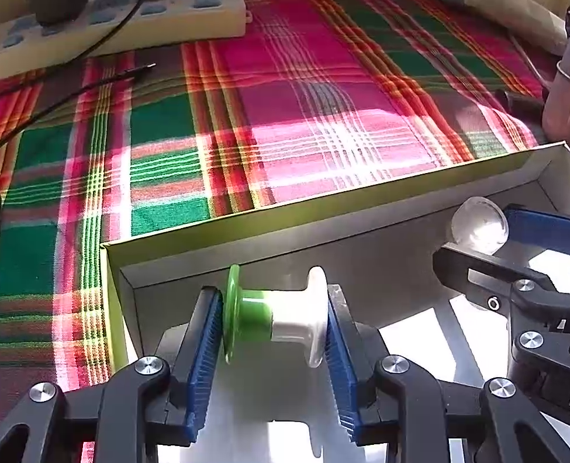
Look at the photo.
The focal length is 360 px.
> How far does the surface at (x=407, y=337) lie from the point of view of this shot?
Approx. 13.4 centimeters
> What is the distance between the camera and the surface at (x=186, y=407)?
Approx. 7.2 centimeters
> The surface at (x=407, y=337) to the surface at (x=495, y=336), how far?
Approx. 4.5 centimeters
